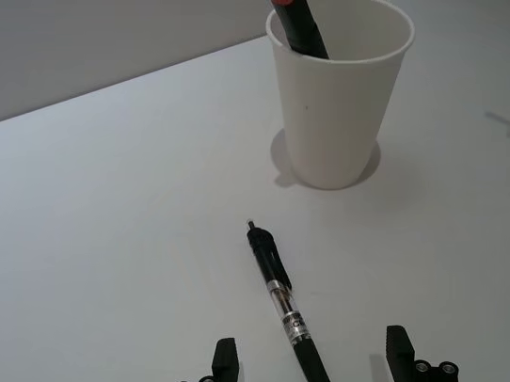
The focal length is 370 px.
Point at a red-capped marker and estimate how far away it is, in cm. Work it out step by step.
Location: (301, 23)
Opposite edges: (286, 35), (315, 23)
Span in pixels = √((315 - 286)² + (35 - 23)²) = 31 px
Actual span ≈ 1.6 cm
Distance from the camera = focal length × actual span / span in pixels = 370 × 1.6 / 31 = 19.1 cm
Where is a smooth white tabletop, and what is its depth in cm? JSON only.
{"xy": [107, 235], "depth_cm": 25.8}
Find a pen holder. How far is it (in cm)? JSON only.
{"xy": [338, 103], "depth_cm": 22.1}
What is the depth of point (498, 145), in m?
0.348
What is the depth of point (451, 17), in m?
0.501
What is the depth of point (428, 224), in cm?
28.0
